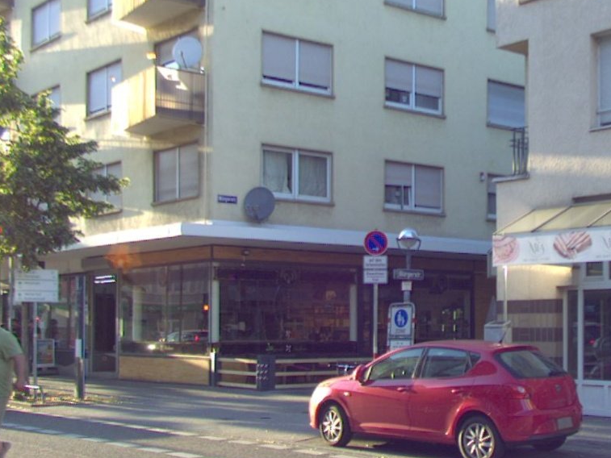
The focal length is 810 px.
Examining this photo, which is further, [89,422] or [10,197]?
[10,197]

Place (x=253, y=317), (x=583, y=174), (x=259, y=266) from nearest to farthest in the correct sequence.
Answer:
1. (x=583, y=174)
2. (x=259, y=266)
3. (x=253, y=317)

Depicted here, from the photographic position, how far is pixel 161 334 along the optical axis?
74.9ft

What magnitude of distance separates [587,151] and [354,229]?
34.8ft

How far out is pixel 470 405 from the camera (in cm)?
917

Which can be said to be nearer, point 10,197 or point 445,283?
point 10,197

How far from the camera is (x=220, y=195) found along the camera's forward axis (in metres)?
21.7

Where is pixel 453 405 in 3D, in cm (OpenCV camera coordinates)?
(177, 205, 936)

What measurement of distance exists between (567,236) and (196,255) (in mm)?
11926

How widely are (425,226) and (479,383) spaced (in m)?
15.7

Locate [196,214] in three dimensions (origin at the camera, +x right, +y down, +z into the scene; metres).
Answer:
(-2.85, -0.33, 22.11)

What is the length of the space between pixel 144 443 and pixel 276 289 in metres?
16.2

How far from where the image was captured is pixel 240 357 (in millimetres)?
21381

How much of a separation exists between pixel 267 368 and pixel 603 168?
9.66m

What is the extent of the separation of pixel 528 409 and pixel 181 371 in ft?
47.2

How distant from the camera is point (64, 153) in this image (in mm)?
19559

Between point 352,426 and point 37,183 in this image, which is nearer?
point 352,426

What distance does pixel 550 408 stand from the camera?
8975mm

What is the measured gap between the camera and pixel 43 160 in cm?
1962

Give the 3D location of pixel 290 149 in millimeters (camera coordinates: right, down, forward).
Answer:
(-369, -2127, 22990)

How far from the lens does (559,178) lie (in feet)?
45.5

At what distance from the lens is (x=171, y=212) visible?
2300cm

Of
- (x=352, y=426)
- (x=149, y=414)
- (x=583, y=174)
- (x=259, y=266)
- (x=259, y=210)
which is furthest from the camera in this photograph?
(x=259, y=266)
